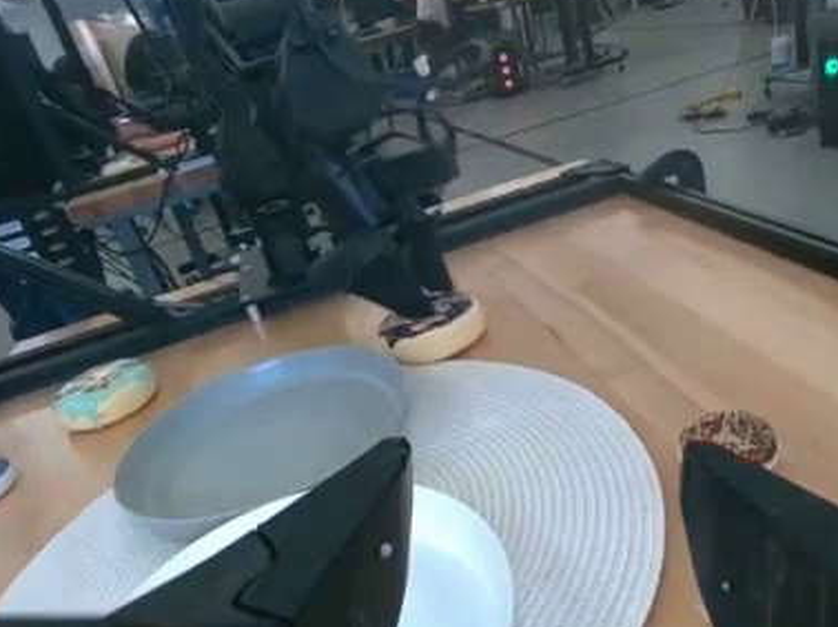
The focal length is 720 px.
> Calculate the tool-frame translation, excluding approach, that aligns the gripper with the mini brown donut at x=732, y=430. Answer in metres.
right 0.11m and down 0.11m
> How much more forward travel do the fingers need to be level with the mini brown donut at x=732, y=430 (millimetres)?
about 233mm
